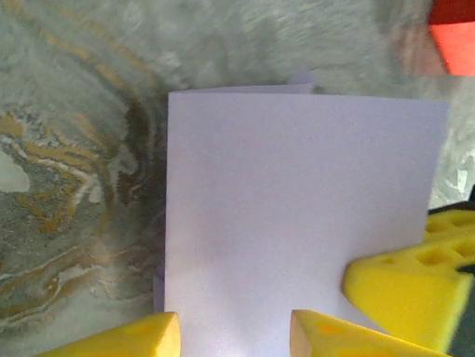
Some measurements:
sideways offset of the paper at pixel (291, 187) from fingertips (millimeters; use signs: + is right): 17
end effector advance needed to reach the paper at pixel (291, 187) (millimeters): 32
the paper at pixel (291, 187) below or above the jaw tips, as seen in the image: above
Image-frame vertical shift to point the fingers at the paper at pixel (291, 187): up
